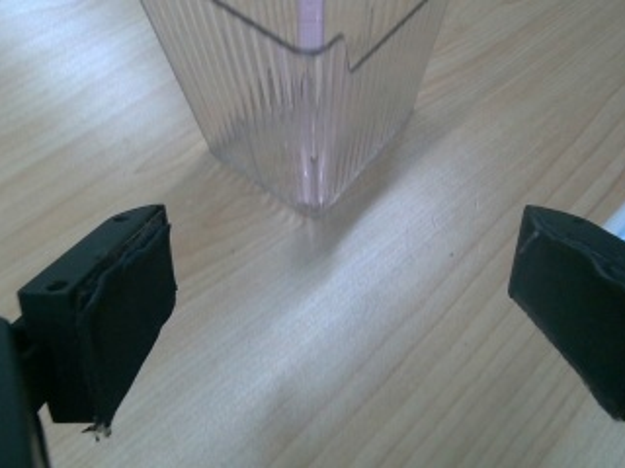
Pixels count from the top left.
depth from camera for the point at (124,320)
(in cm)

7.5 centimeters

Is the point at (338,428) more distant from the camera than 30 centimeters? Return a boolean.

false

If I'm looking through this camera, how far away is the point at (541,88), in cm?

25.8 centimeters

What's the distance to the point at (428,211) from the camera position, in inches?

8.6 inches

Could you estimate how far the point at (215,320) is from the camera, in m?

0.195 meters

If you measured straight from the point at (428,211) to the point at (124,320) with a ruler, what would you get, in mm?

175 millimeters

